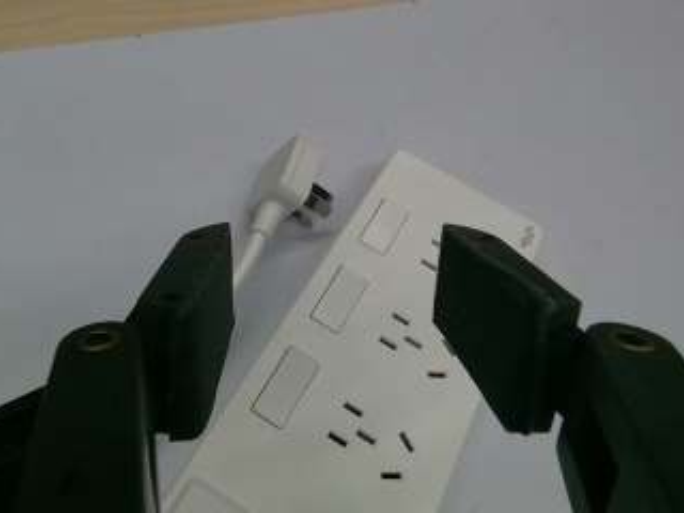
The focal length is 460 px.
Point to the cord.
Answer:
(249,257)

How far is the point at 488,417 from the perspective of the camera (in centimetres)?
21.6

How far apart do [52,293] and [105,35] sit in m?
0.170

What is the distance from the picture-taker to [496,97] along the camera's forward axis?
1.032 feet

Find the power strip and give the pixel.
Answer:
(362, 375)

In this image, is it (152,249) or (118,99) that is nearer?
(152,249)

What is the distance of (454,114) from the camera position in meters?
0.299

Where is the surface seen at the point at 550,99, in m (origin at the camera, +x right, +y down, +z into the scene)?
(0.140, -0.106, 0.325)

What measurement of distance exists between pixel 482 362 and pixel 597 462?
0.093 feet

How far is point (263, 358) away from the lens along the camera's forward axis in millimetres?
181

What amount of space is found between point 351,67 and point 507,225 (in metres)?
0.145

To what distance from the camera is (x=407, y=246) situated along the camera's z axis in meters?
0.218

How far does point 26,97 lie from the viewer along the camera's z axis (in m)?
0.237

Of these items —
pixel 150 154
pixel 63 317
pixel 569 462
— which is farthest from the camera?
pixel 150 154

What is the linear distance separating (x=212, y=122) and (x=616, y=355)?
0.235 m

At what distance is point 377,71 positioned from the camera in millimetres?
303

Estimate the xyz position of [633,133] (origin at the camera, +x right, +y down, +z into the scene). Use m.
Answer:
(0.194, -0.082, 0.326)

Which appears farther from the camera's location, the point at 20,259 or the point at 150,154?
the point at 150,154

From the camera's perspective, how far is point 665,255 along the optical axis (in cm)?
28.3
